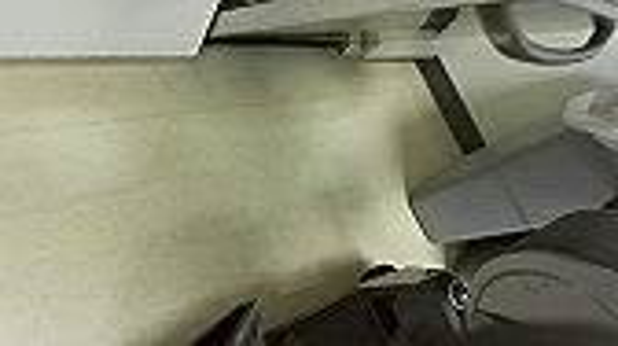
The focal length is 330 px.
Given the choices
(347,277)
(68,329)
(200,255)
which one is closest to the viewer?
(68,329)

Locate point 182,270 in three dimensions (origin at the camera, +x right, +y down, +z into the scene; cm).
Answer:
(-27.0, 20.8, 71.2)

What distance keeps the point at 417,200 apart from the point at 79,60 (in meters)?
1.05

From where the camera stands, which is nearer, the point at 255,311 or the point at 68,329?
the point at 255,311

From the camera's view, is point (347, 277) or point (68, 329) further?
point (347, 277)

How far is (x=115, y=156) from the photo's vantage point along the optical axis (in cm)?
72.4

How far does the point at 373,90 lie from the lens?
51.73 inches

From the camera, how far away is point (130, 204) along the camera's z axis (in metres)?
0.71

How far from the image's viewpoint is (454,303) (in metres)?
0.66

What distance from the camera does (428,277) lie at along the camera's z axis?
66.9 centimetres

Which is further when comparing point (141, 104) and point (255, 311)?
point (141, 104)

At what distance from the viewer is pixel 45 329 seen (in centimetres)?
57.6

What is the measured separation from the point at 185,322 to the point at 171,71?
603mm

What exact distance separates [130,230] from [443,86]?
4.314 feet

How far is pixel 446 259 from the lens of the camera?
1.18 meters

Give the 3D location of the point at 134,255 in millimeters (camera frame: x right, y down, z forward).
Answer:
(-354, 168, 678)

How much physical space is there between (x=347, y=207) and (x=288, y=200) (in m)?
0.20

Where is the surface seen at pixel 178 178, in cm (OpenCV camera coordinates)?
(-30.5, 1.2, 78.0)

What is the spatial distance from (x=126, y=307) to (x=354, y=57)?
113.2 centimetres

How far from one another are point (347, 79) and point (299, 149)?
41.6 centimetres

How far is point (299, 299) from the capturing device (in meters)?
0.82

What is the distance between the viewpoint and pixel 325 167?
40.63 inches

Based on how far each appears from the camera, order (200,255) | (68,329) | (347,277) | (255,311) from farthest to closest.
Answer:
(347,277) > (200,255) > (68,329) > (255,311)
